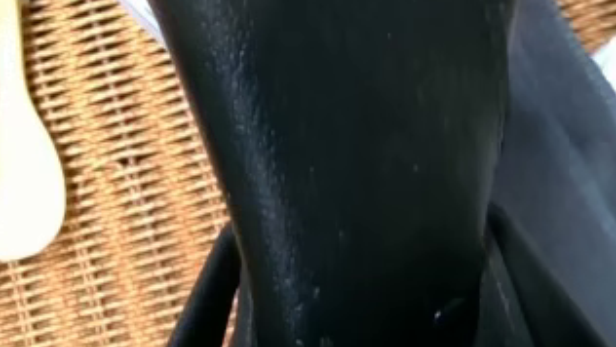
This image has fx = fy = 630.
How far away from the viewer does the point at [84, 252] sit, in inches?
9.5
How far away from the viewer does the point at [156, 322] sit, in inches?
9.3
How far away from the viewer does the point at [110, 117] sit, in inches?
9.8
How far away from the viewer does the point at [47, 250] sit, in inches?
9.5
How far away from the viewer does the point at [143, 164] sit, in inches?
9.7
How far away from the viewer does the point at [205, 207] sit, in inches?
9.6
